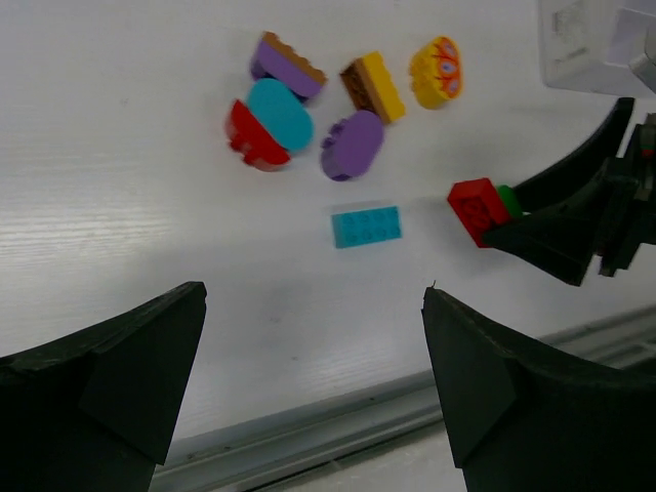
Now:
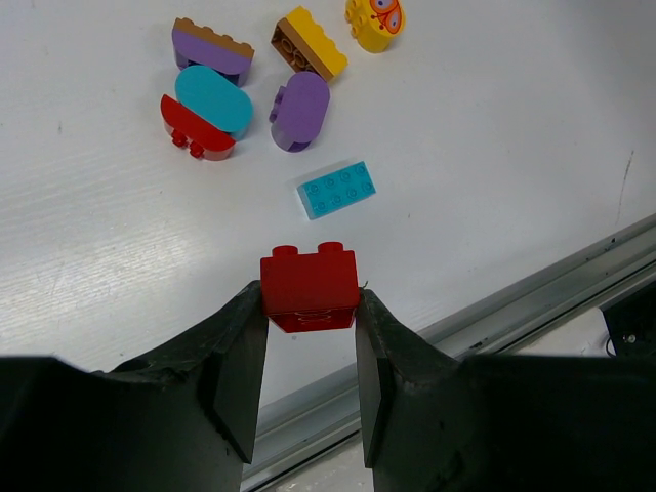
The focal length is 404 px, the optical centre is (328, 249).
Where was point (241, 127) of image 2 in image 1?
[297, 146]
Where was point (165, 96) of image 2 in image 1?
[237, 100]
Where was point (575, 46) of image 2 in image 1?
hidden
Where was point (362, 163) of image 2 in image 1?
[395, 208]
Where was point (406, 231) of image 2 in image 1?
[419, 280]
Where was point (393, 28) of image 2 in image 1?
[450, 92]
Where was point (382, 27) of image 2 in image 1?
[442, 89]
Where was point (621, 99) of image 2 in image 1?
hidden
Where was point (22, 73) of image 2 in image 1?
[103, 41]
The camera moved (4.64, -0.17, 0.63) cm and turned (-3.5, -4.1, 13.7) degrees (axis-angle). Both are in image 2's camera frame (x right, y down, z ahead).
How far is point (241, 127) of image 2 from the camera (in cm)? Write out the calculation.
Same point in image 1: (297, 146)
Lens distortion: small
Without the rotation = (297, 146) rotated by (3.5, 4.1, -13.7) degrees = (299, 127)
Shift in x = 299 - 241 = 58 px
Pixels from centre = 299 - 328 = -29 px
Depth = (focal length * move right - pixels from centre * move ahead) / shift = (404 * 4.64 - (-29) * 0.63) / 58 = (1874.56 - (-18.27)) / 58 = 1892.83 / 58 = 32.6 cm
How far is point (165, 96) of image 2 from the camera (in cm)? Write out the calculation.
Same point in image 1: (237, 100)
Lens distortion: small
Without the rotation = (237, 100) rotated by (3.5, 4.1, -13.7) degrees = (229, 97)
Shift in x = 229 - 165 = 64 px
Pixels from centre = 229 - 328 = -99 px
Depth = (focal length * move right - pixels from centre * move ahead) / shift = (404 * 4.64 - (-99) * 0.63) / 64 = (1874.56 - (-62.37)) / 64 = 1936.93 / 64 = 30.3 cm
